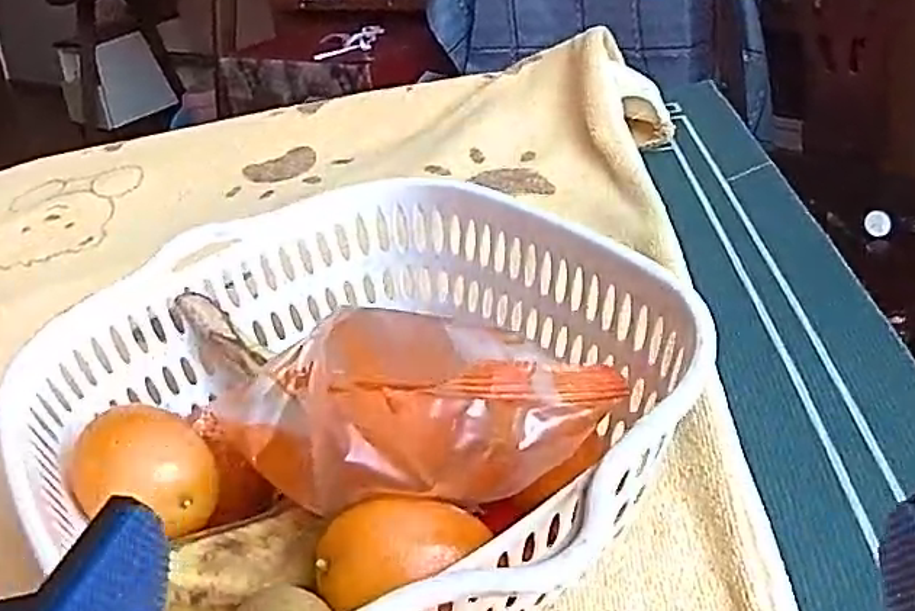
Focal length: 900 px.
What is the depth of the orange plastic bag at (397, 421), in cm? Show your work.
Actual size ≈ 4.2 cm
Edge pixels: (392, 494), (405, 312)
Apparent size = √((405 − 392)² + (494 − 312)²) = 182 px
Depth = focal length × actual size ÷ apparent size = 900 × 4.2 ÷ 182 = 20.8 cm
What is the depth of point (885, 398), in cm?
29.0
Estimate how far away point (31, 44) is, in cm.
442.6
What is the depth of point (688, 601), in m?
0.224
